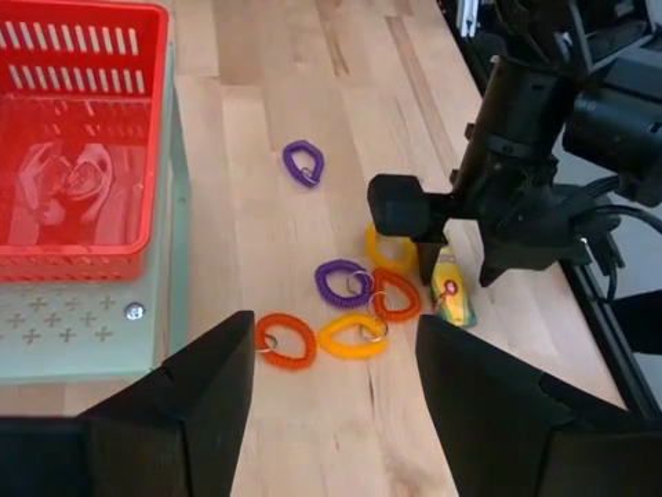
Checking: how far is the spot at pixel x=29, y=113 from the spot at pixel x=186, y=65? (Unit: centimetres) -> 30.7 cm
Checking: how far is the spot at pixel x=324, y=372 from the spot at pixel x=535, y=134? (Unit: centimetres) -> 24.6 cm
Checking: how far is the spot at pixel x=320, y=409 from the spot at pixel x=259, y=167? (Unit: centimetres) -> 25.7 cm
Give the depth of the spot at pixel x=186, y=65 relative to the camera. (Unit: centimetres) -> 53.2 cm
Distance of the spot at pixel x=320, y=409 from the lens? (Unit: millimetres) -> 369 mm
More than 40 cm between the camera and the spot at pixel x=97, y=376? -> nope
